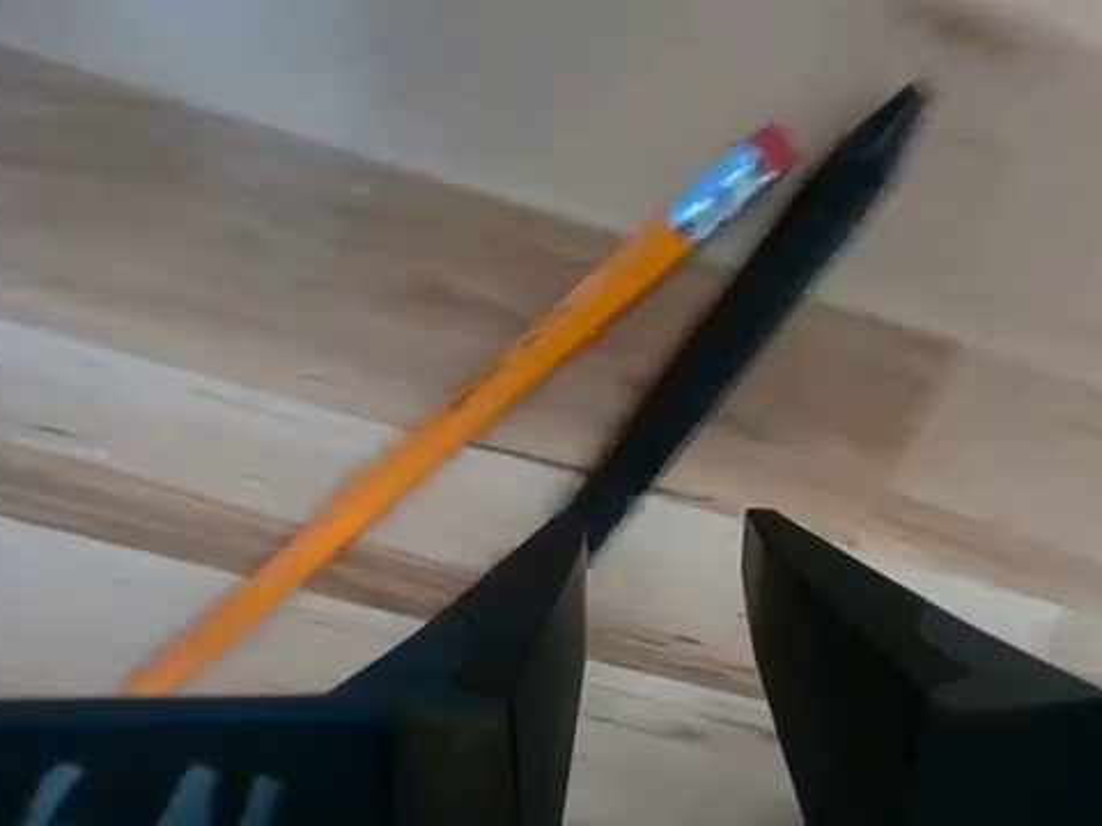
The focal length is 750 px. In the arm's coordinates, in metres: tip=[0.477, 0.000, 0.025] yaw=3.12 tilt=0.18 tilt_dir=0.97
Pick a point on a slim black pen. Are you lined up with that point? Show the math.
Slim black pen: pixel (740, 310)
Going straight down, the gripper lands at: (678, 459)
Gap right in the image ≈ 0.008 m
Gap up in the image ≈ 0.027 m
Image right, in the arm's axes = (cos(yaw), sin(yaw)) = (cos(3.12), sin(3.12)) = (-1.000, 0.022)
Image up, in the arm's axes = (-sin(yaw), cos(yaw)) = (-0.022, -1.000)
Move = gap right × image right + gap up × image up = 0.008 × (-1.000, 0.022) + 0.027 × (-0.022, -1.000) = (-0.009, -0.027) m
Target = tip + move = (0.477, 0.000) + (-0.009, -0.027) = (0.468, -0.027) m
Distance to move = √((-0.009)² + (-0.027)²) = 0.028 m
Lined up (within 0.02 m)? 0.028 ≥ 0.02, so no
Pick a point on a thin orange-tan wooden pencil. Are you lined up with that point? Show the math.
Thin orange-tan wooden pencil: pixel (458, 407)
Going straight down, the gripper lands at: (678, 459)
Gap right in the image ≈ -0.038 m
Gap up in the image ≈ 0.009 m
Image right, in the arm's axes = (cos(yaw), sin(yaw)) = (cos(3.12), sin(3.12)) = (-1.000, 0.022)
Image up, in the arm's axes = (-sin(yaw), cos(yaw)) = (-0.022, -1.000)
Move = gap right × image right + gap up × image up = -0.038 × (-1.000, 0.022) + 0.009 × (-0.022, -1.000) = (0.038, -0.010) m
Target = tip + move = (0.477, 0.000) + (0.038, -0.010) = (0.515, -0.010) m
Distance to move = √(0.038² + (-0.010)²) = 0.039 m
Lined up (within 0.02 m)? 0.039 ≥ 0.02, so no
